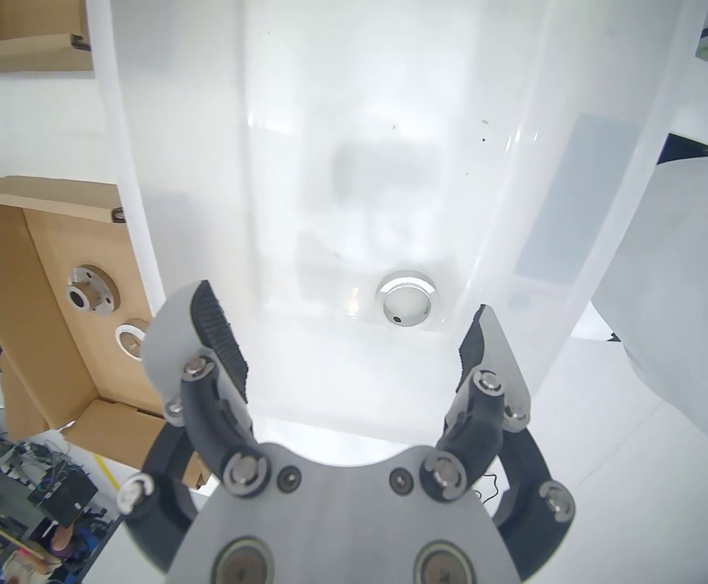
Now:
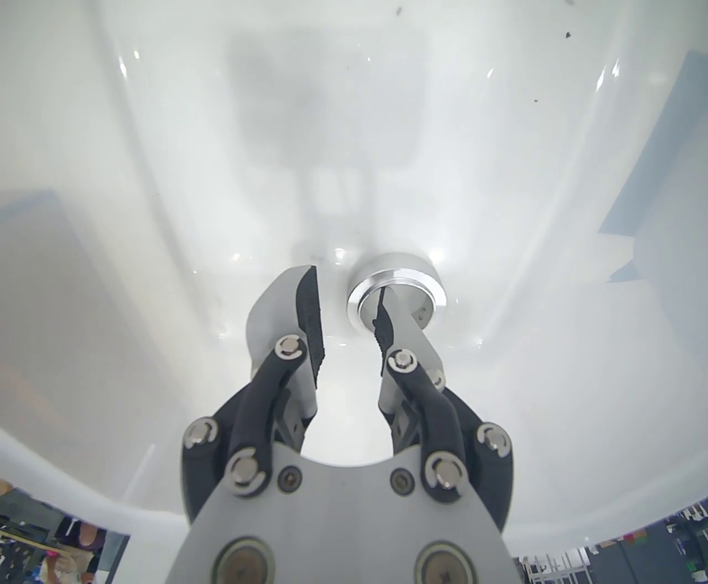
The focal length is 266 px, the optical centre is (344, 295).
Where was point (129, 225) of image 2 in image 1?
[228, 221]
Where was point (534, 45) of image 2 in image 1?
[467, 142]
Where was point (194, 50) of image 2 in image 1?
[290, 133]
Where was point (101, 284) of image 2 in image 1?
[198, 257]
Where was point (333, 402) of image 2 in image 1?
[336, 375]
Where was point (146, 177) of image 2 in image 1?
[247, 194]
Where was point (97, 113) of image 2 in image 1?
[229, 156]
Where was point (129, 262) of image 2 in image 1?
[220, 245]
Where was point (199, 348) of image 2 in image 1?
[247, 314]
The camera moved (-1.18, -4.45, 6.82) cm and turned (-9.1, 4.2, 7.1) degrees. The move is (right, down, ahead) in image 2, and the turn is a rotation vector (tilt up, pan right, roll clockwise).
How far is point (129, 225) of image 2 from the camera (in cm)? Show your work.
Same point in image 1: (228, 221)
Lens distortion: too large to triangulate
Depth ≈ 12.5 cm
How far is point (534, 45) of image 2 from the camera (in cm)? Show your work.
Same point in image 1: (467, 142)
Lens distortion: too large to triangulate
Depth ≈ 7.9 cm
